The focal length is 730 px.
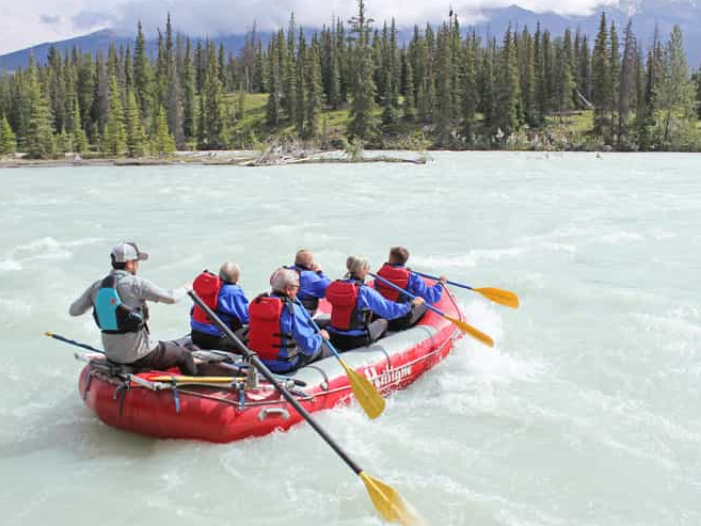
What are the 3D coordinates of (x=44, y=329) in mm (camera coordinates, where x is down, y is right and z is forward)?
(956, -4425, 10524)

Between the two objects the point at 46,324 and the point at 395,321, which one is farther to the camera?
the point at 46,324

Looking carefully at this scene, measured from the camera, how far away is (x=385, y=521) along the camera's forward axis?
5.42 meters

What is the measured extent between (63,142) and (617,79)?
5017 cm

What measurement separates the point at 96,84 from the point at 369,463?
8043 cm

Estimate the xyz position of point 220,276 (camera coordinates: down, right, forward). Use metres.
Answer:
(0.14, -1.30, 7.26)

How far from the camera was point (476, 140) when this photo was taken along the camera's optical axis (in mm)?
65530

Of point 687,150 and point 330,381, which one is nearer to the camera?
point 330,381

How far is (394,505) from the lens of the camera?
5.33 m

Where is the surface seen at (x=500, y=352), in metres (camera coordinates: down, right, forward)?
(1.13, 1.90, 9.23)

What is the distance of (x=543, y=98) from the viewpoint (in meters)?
71.0

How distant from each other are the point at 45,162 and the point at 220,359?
5246cm

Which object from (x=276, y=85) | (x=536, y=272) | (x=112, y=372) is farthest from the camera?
(x=276, y=85)

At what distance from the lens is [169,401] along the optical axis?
245 inches

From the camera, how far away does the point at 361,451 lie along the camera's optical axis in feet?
21.5

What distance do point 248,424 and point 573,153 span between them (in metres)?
50.7

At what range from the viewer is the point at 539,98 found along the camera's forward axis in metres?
71.1

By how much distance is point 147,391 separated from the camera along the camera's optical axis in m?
6.28

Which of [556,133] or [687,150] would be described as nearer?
[687,150]

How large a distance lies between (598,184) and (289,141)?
2478 cm

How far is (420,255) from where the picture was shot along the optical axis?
51.1 ft

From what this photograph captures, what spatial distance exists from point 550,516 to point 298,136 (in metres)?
66.7

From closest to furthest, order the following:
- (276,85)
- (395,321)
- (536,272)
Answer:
1. (395,321)
2. (536,272)
3. (276,85)
